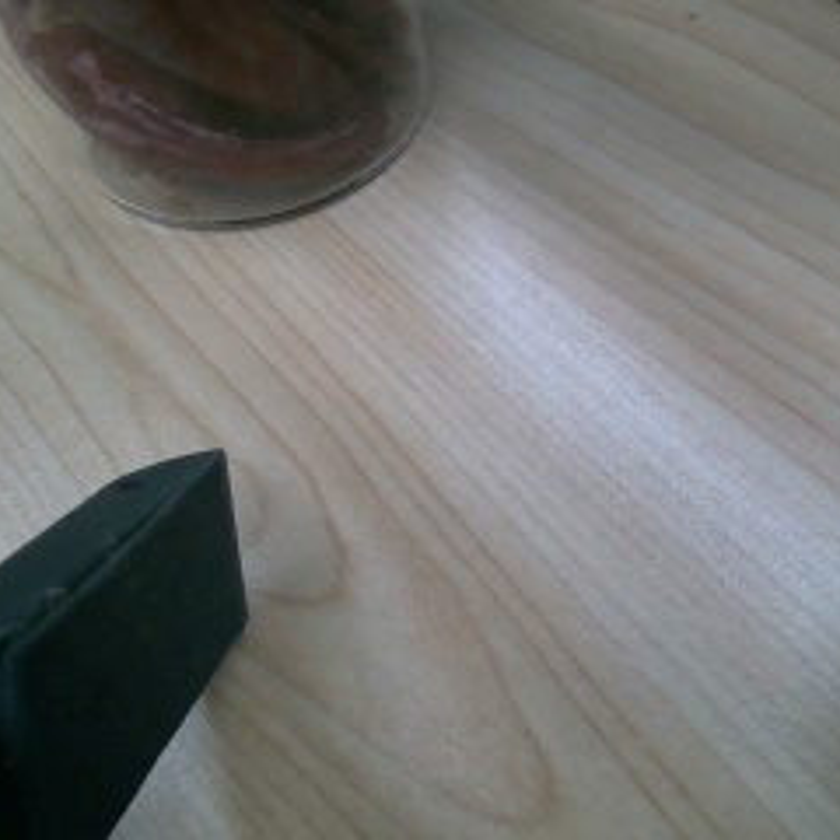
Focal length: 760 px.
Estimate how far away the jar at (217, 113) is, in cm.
11.6
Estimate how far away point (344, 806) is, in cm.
8.6
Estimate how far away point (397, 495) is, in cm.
10.3
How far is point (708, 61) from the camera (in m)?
0.142
